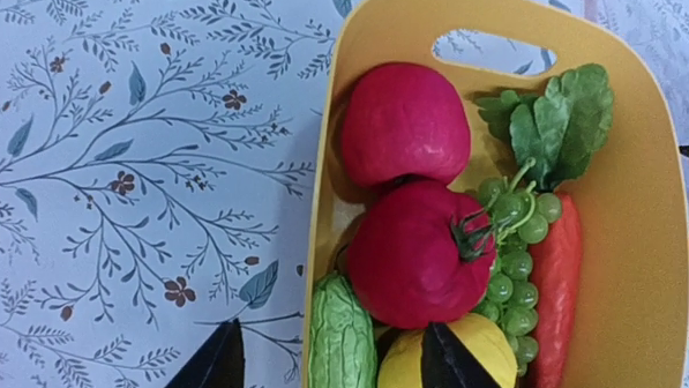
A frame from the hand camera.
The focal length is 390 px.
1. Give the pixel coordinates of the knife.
The camera can't see the knife from here.
2. What forward advance puts the fingertips level with the green cucumber at pixel (342,355), in centimetres?
approximately 5.4 cm
3. Where in the image do you see a yellow lemon, and how far from the camera (in centimetres)?
(399,383), 16.9 cm
4. Locate the orange carrot and estimate the distance from the camera (centimetres).
(558,285), 21.5 cm
